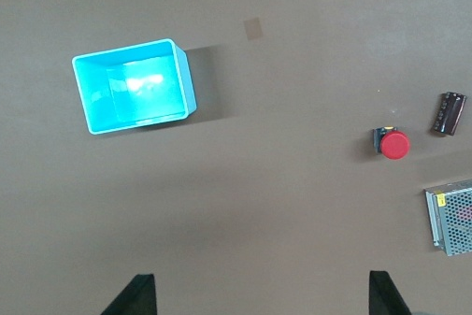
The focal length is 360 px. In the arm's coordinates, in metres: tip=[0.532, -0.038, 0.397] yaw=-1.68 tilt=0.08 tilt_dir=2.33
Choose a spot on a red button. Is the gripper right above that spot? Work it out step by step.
Red button: at (394, 145)
Going straight down, the gripper lands at: (293, 145)
Offset right in the picture ≈ 0.140 m
Offset up in the picture ≈ 0.009 m
Picture right, in the arm's axes = (cos(yaw), sin(yaw)) = (cos(-1.68), sin(-1.68)) = (-0.109, -0.994)
Picture up, in the arm's axes = (-sin(yaw), cos(yaw)) = (0.994, -0.109)
Move = offset right * picture right + offset up * picture up = 0.140 * (-0.109, -0.994) + 0.009 * (0.994, -0.109) = (-0.006, -0.140) m
Target = tip + move = (0.532, -0.038) + (-0.006, -0.140) = (0.526, -0.178) m
Distance to move = sqrt((-0.006)^2 + (-0.140)^2) = 0.140 m
Lined up (within 0.02 m)? 0.140 >= 0.02, so no
